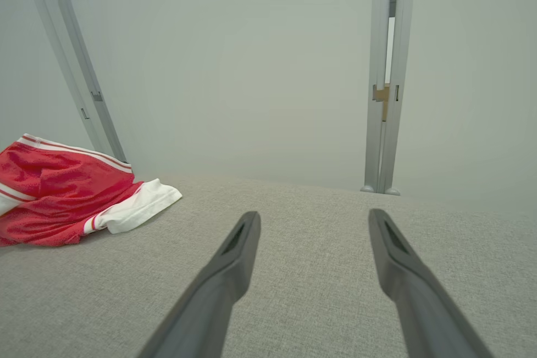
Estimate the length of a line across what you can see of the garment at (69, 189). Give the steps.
Actual span: about 14.3 cm
Edges: (55, 246), (80, 148)
Span in the image = sqrt((80 - 55)^2 + (246 - 148)^2) = 101 px
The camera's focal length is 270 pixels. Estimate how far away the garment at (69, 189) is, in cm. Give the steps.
Distance = focal length * actual span / span in the image = 270 * 14.3 / 101 = 38.2 cm
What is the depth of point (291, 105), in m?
0.730
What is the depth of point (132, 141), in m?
1.039
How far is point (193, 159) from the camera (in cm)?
95.9
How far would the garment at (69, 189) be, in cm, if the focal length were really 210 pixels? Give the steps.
Distance = focal length * actual span / span in the image = 210 * 14.3 / 101 = 29.7 cm
